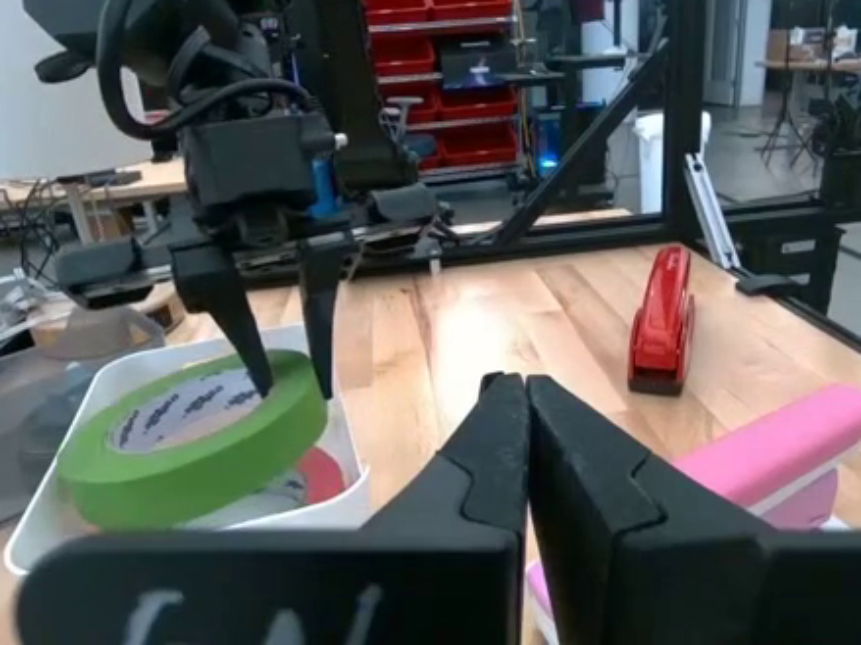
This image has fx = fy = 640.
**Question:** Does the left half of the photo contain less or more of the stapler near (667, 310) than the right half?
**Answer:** less

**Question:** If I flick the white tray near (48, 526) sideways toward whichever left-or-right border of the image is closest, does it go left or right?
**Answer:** left

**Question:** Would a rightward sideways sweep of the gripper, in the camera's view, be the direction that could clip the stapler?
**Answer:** yes

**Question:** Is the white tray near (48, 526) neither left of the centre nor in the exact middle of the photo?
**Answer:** no

